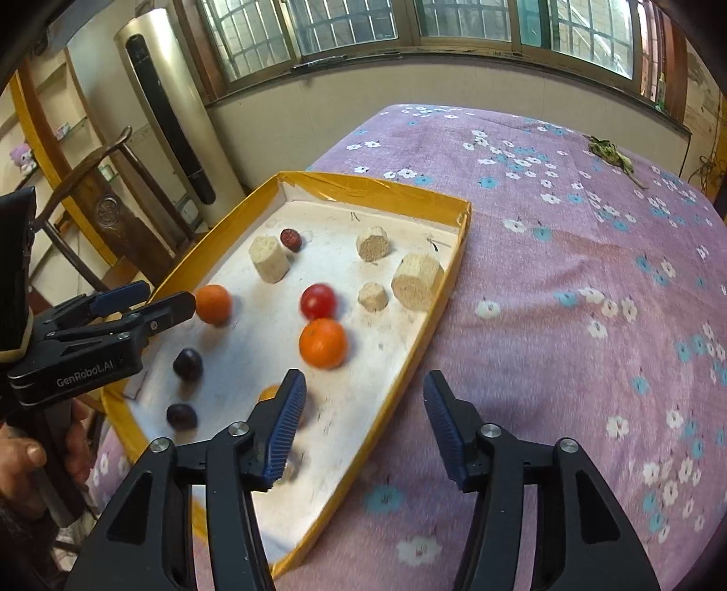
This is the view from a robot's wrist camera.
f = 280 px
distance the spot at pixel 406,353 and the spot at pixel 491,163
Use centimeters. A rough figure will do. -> 31
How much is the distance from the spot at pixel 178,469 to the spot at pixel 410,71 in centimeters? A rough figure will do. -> 137
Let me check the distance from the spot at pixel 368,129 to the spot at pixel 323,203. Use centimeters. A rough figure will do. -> 27
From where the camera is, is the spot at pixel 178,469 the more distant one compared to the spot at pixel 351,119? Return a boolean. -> false
